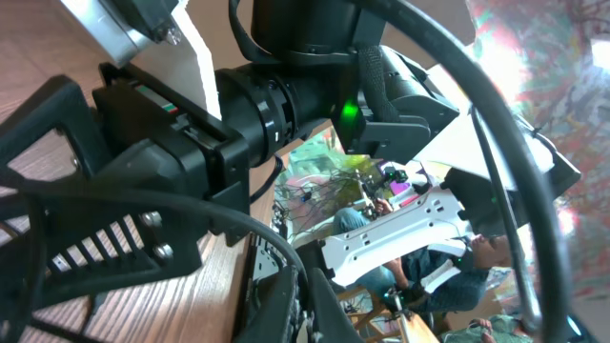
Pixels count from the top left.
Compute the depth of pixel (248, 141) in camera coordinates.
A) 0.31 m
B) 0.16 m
B

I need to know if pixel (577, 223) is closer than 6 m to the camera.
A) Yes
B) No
A

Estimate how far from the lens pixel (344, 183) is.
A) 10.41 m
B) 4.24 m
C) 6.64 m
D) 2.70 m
D

